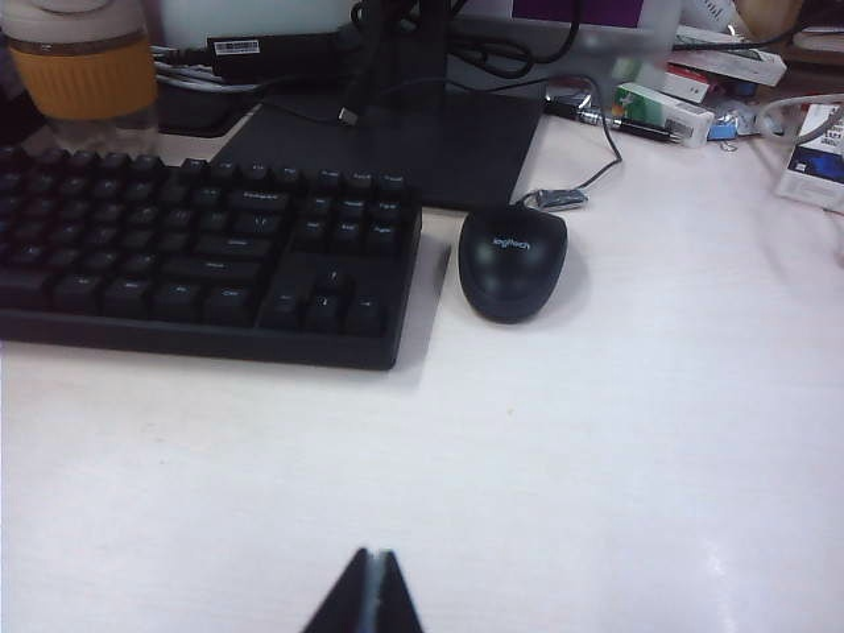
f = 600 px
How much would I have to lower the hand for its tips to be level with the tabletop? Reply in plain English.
The tool tip's height over the tabletop is 12.1 cm.
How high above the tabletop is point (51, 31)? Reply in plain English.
Point (51, 31) is 10.4 cm above the tabletop.
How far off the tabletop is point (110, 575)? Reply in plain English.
Relative to the tabletop, the height of point (110, 575) is 0.0 cm.
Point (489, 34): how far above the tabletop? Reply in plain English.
Measured up from the tabletop, point (489, 34) is at 6.3 cm.
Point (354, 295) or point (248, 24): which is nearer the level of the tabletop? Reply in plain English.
Of point (354, 295) and point (248, 24), point (354, 295) is lower.
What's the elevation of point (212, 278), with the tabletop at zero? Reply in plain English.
Point (212, 278) is 3.3 cm above the tabletop.
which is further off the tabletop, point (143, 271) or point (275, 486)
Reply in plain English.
Of point (143, 271) and point (275, 486), point (143, 271) is higher.
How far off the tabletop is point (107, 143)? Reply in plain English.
Point (107, 143) is 2.5 cm above the tabletop.
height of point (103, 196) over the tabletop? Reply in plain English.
Measured up from the tabletop, point (103, 196) is at 3.9 cm.
